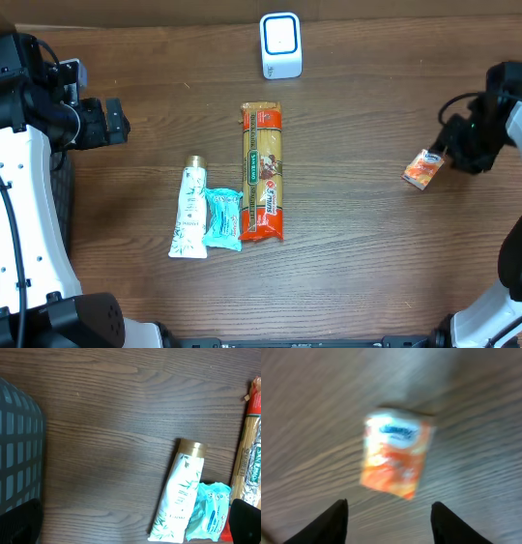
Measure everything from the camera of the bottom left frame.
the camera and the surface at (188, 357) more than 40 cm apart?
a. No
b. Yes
a.
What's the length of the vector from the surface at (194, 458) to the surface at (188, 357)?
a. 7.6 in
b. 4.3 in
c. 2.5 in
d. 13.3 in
a.
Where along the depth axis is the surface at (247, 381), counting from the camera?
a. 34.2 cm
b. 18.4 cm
a.
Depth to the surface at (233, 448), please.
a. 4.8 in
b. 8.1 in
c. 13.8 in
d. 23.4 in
c.
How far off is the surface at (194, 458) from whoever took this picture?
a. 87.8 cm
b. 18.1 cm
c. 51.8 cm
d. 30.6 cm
d.
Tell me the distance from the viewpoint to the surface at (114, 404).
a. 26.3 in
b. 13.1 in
b.
